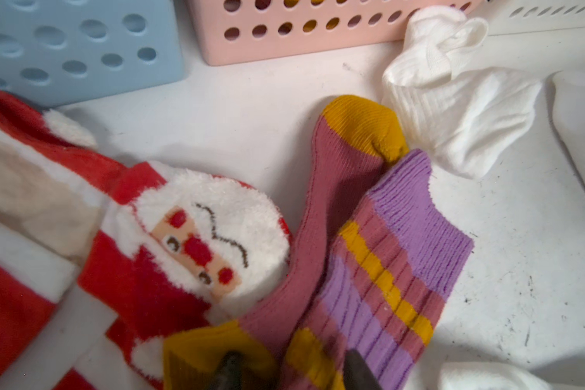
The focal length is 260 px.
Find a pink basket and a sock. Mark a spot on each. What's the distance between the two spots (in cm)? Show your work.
Pink basket: pixel (251, 23), depth: about 13.1 cm
Sock: pixel (463, 115), depth: about 13.6 cm
Gap in the image plane: about 11.7 cm
Depth gap = 13.6 - 13.1 = 0.5 cm
Total distance = sqrt(gap in the image plane^2 + depth gap^2) = sqrt(11.7^2 + 0.5^2) = 11.7 cm
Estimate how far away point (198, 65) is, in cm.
15.2
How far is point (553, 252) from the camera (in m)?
0.171
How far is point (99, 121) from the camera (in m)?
0.133
